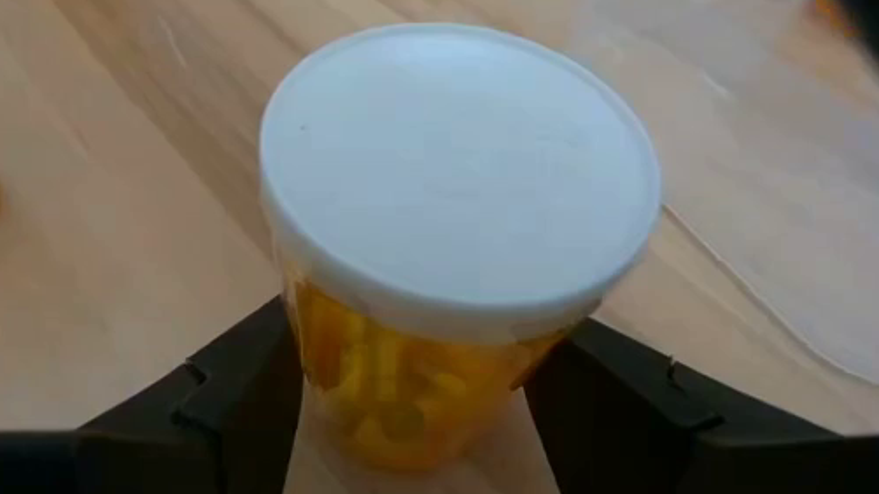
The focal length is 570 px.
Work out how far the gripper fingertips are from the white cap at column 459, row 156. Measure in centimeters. Distance is 5.2 cm.
